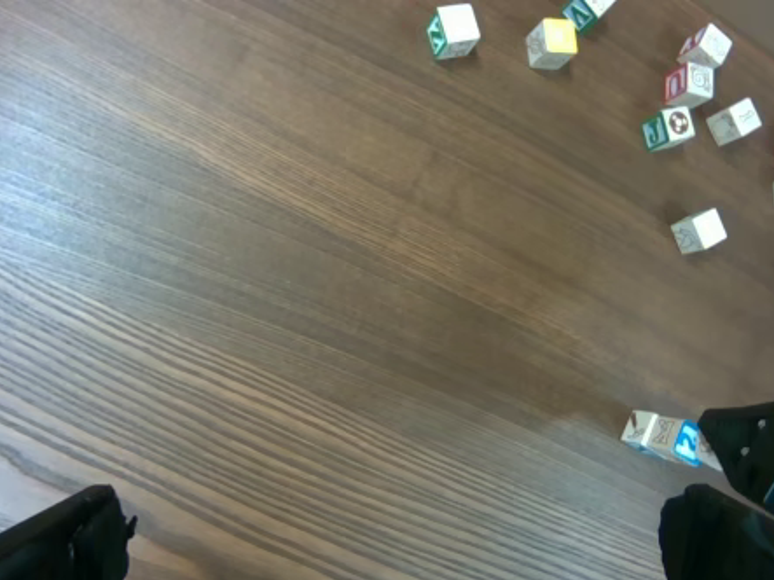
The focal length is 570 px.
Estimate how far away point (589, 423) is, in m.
0.49
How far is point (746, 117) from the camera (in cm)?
53.7
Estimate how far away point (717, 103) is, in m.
0.57
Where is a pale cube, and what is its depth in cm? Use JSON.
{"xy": [455, 27], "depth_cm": 45.5}
